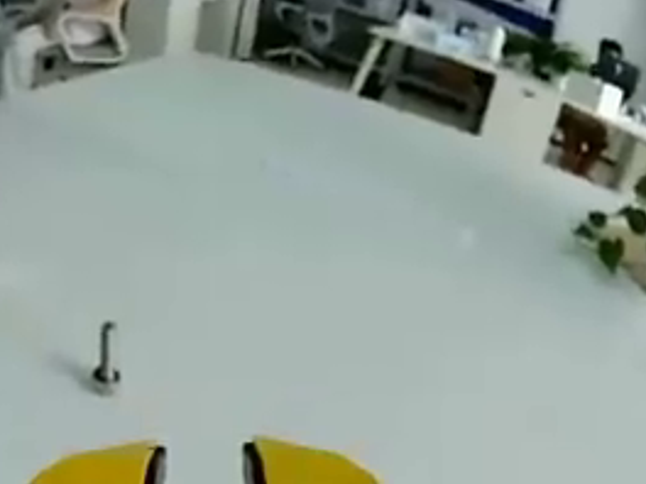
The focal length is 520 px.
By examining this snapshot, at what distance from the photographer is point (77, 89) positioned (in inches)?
33.10

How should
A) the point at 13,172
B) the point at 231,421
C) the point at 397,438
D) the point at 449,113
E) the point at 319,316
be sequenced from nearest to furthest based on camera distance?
the point at 231,421 < the point at 397,438 < the point at 319,316 < the point at 13,172 < the point at 449,113

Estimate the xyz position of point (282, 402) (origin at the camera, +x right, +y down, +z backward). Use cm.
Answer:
(-2.5, 11.6, -36.4)

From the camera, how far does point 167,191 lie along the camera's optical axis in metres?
0.587

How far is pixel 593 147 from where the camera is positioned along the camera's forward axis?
3677 millimetres

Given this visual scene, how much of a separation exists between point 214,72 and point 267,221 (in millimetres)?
689

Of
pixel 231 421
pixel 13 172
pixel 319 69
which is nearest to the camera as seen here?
pixel 231 421

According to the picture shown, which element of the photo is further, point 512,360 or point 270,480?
point 512,360

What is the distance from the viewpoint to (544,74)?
3150mm

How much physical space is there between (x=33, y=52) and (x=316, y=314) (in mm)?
2194

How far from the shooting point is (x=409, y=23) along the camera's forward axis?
3.143 metres

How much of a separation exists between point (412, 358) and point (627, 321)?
14.86 inches

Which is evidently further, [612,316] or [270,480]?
[612,316]

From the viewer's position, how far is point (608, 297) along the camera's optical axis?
2.151ft

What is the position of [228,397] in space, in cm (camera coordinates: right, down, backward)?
(-6.3, 11.1, -35.4)

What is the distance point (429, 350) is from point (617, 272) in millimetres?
476

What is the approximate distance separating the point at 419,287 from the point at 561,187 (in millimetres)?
675

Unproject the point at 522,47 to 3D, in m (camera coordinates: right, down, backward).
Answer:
(1.423, -1.258, -3.181)

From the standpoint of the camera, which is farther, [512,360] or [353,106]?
[353,106]

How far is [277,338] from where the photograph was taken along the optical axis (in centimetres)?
42.3

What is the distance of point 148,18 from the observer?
3.365 metres

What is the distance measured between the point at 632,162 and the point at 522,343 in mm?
3488

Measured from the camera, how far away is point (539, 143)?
9.145 feet
